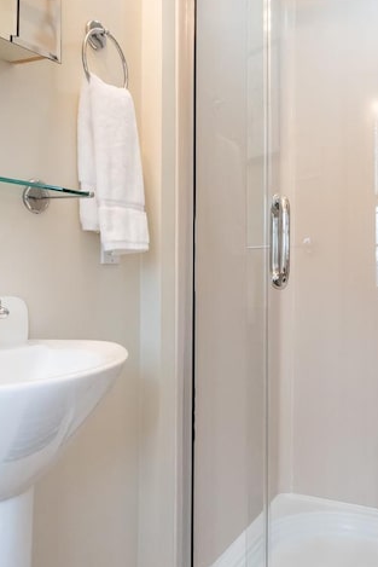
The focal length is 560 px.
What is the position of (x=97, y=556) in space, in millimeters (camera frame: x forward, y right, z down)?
(1493, -225, 684)

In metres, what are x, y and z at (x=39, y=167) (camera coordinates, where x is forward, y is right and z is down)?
(1.26, -0.33, -0.26)

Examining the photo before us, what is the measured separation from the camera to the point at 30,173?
123 centimetres

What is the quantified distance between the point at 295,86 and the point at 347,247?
0.66m

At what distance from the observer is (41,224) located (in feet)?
4.15

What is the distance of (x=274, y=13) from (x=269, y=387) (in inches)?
48.8

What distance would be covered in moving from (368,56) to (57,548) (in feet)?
6.23

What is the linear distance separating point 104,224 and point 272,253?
490 mm

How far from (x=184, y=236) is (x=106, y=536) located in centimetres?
83

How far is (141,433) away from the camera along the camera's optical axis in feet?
5.41

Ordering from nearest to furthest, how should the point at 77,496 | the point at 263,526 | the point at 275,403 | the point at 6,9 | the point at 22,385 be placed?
the point at 22,385
the point at 6,9
the point at 77,496
the point at 263,526
the point at 275,403

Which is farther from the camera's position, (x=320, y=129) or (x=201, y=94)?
(x=320, y=129)

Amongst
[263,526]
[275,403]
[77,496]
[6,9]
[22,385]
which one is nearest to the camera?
[22,385]

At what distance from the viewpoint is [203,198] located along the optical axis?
5.58ft

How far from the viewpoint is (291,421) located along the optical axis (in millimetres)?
2198

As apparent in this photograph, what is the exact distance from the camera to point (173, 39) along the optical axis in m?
1.57

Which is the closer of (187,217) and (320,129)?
(187,217)

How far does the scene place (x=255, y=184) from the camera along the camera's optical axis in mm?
1604

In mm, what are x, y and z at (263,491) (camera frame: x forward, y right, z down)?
(1753, 237, 635)

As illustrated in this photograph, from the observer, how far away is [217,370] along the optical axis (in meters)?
1.74

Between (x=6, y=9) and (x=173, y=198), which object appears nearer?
(x=6, y=9)

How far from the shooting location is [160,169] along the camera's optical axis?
155cm

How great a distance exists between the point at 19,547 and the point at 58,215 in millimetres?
679
